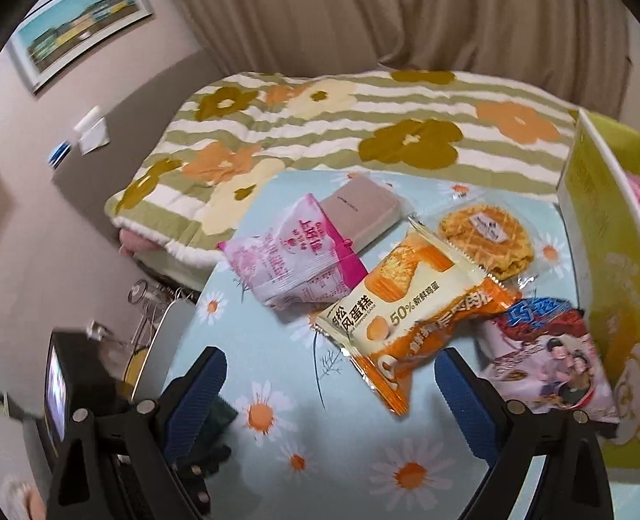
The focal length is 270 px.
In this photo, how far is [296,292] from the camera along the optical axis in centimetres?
20.0

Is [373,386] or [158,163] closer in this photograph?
[373,386]

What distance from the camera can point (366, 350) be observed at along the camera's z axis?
15.4cm

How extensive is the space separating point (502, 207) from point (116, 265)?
1246mm

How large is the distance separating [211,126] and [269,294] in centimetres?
92.7

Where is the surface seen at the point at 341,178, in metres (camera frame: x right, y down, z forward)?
(0.025, -0.095, 0.297)

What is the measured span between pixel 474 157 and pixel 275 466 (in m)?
0.66

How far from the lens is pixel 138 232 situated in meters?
0.63

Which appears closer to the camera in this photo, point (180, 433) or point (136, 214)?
point (180, 433)

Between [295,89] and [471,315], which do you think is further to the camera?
[295,89]

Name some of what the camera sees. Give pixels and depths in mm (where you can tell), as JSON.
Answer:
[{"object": "orange cake pack", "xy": [414, 311], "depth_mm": 144}, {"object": "yellow box", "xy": [609, 250]}]

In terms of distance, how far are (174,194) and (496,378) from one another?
798mm

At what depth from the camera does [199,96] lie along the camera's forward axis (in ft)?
3.21

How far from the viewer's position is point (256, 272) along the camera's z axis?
196 millimetres

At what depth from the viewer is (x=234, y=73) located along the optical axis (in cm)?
118.4

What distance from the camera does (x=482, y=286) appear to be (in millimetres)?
142

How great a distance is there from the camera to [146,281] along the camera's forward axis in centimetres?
94.4

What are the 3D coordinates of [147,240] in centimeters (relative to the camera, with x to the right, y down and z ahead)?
(-49.5, -6.4, 64.3)
